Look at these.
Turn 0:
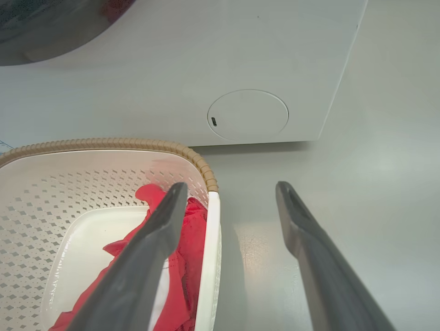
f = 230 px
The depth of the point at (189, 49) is 9.9 inches.
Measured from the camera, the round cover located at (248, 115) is 12.8 inches away.
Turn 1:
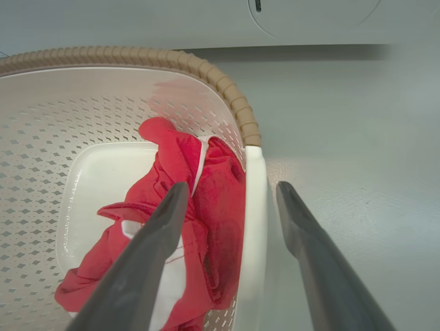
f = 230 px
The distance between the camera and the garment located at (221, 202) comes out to 6.6 inches.
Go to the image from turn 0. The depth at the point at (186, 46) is 9.8 inches.
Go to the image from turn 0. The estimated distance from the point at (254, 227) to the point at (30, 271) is 12.3 inches.
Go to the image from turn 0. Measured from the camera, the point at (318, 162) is 14.4 inches away.
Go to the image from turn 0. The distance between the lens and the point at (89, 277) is 12.1 inches.
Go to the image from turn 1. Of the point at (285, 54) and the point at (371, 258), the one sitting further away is the point at (285, 54).
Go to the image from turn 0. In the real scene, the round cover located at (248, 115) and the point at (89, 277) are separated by 12.3 inches, point to point.
